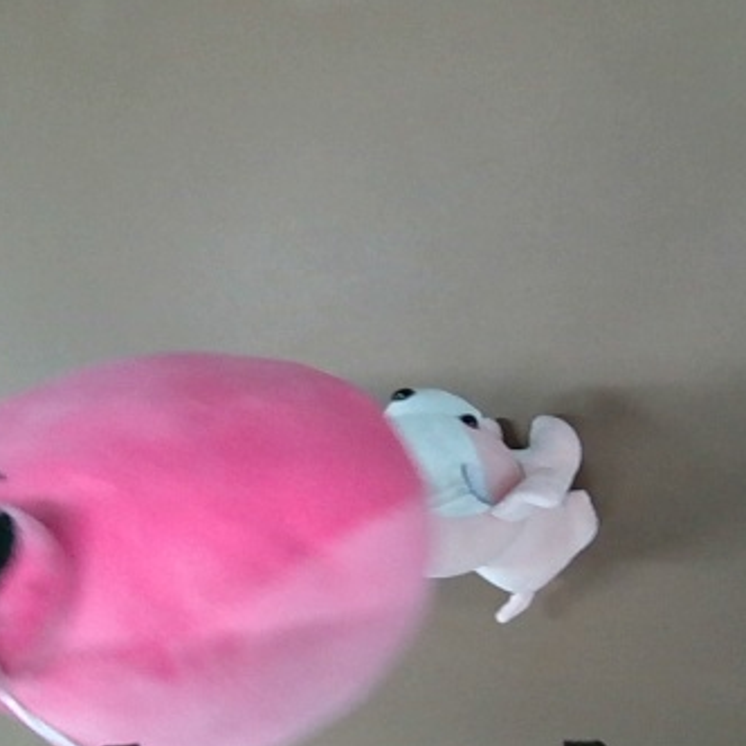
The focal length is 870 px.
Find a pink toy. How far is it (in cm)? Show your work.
Pixel: (167, 551)
Edge pixels: (43, 733), (98, 368)
Span in the image = sqrt((98 - 43)^2 + (733 - 368)^2) = 369 px
Real span: about 13.1 cm
Distance = focal length * real span / span in the image = 870 * 13.1 / 369 = 30.9 cm
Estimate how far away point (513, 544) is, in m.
0.552
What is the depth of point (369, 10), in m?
0.632
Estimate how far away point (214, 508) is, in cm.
28.8
